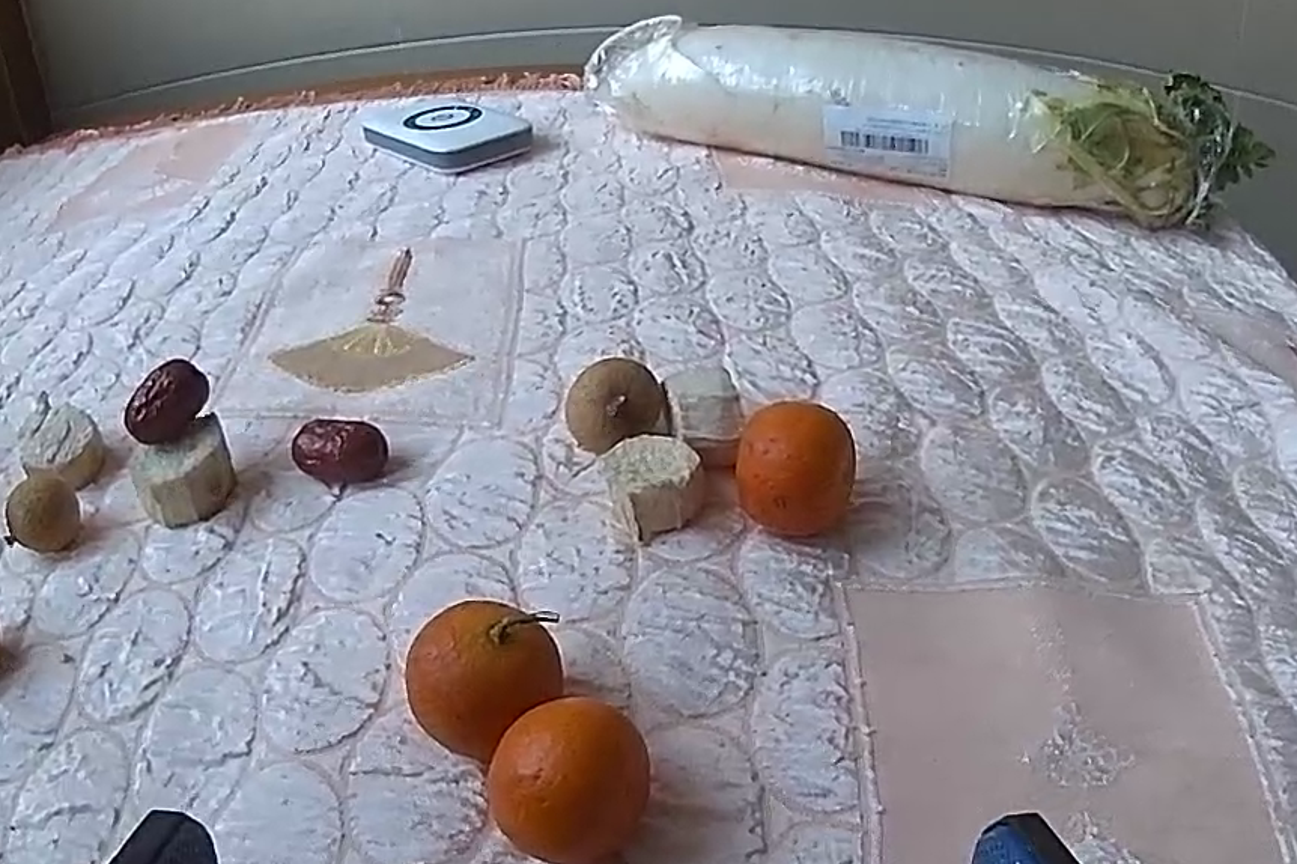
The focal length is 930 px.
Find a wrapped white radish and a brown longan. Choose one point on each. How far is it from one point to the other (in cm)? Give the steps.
Wrapped white radish: at (918, 128), depth ≈ 36.6 cm
Brown longan: at (616, 401), depth ≈ 25.1 cm
Offset in the image plane ≈ 20.9 cm
Depth offset = 36.6 − 25.1 = 11.5 cm
Total distance = √(offset in the image plane² + depth offset²) = √(20.9² + 11.5²) = 23.9 cm
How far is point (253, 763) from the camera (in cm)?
19.7
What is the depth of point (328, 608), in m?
0.230
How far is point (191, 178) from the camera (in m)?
0.472
